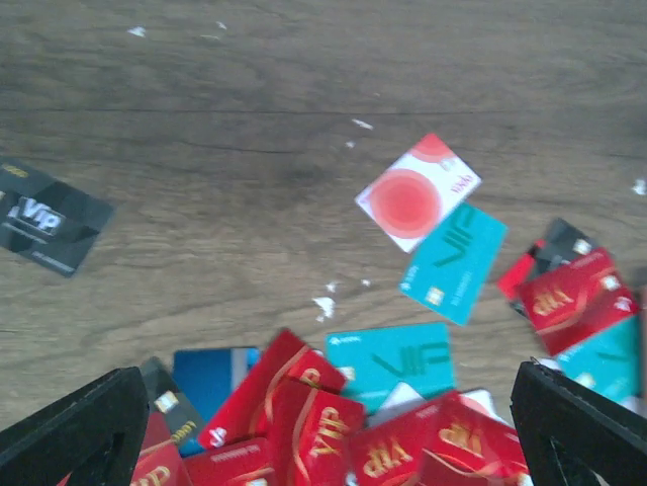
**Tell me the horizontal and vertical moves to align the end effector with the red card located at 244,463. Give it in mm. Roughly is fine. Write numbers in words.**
Left: fifty-one millimetres, down: one hundred forty-four millimetres

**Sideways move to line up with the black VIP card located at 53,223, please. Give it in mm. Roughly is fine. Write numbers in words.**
Left: one hundred eighty-three millimetres

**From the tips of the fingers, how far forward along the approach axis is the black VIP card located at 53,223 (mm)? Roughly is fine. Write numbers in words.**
One hundred seventy-one millimetres

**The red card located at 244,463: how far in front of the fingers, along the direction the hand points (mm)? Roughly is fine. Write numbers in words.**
Eighty-seven millimetres

